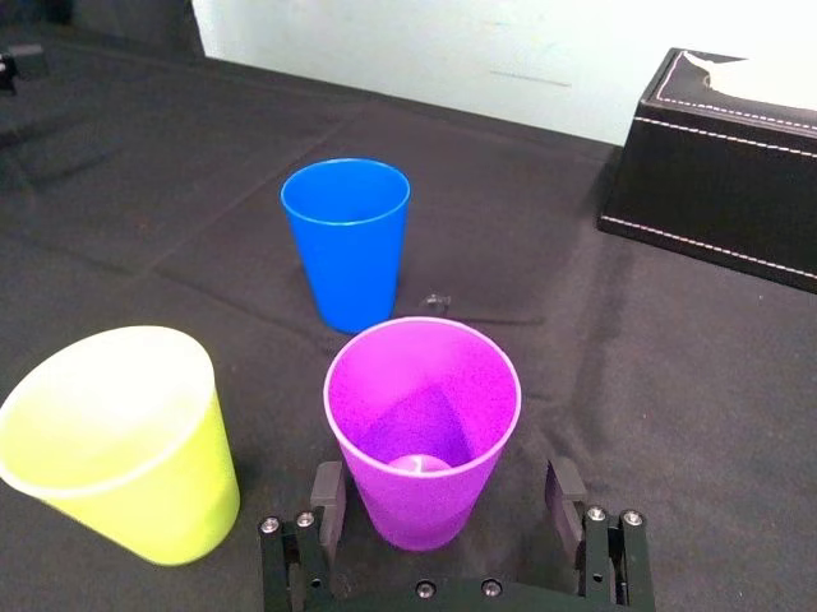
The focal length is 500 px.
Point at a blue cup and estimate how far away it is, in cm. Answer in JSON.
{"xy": [346, 241], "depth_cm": 23.7}
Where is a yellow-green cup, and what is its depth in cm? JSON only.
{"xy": [121, 440], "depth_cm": 19.9}
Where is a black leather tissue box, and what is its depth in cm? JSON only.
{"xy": [728, 167], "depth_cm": 30.3}
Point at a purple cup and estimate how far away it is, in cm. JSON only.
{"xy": [421, 427], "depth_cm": 22.1}
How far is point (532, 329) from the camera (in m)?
0.30
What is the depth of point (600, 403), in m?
0.26
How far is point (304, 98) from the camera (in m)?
0.54
